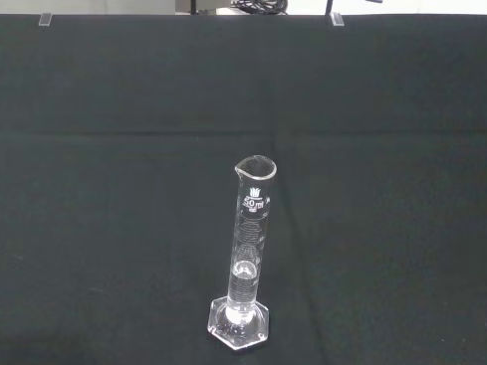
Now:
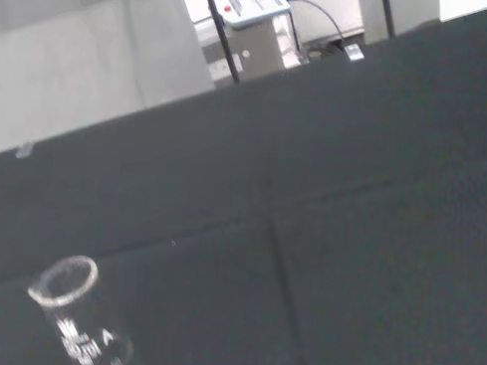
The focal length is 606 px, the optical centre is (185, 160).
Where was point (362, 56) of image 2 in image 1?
[342, 23]
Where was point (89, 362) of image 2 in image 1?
[253, 211]
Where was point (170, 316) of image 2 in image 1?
[203, 190]
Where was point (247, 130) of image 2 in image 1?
[252, 61]
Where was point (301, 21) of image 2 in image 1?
out of view
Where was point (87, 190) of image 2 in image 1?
[117, 75]
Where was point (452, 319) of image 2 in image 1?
[390, 230]
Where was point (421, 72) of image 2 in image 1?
[387, 51]
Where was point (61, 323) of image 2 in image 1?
[252, 188]
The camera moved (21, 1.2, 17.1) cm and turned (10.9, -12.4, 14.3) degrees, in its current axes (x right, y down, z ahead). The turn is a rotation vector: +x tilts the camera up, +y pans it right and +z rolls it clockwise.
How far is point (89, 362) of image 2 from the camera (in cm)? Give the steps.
In image 1: (253, 211)
Lens distortion: small
Corrected for the turn = (253, 211) rotated by (-10.9, 12.4, -14.3) degrees = (422, 298)
Shift in x = 422 − 89 = 333 px
Pixels from centre = 422 − 185 = 237 px
Depth = (focal length × move right − pixels from centre × move ahead) ÷ shift = (606 × 21 − 237 × 17.1) ÷ 333 = (12726 − 4052.7) ÷ 333 = 8673.3 ÷ 333 = 26.0 cm
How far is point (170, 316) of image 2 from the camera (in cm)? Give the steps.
In image 1: (203, 190)
Lens distortion: small
Corrected for the turn = (203, 190) rotated by (-10.9, 12.4, -14.3) degrees = (361, 287)
Shift in x = 361 − 170 = 191 px
Pixels from centre = 361 − 185 = 176 px
Depth = (focal length × move right − pixels from centre × move ahead) ÷ shift = (606 × 21 − 176 × 17.1) ÷ 191 = (12726 − 3009.6) ÷ 191 = 9716.4 ÷ 191 = 50.9 cm
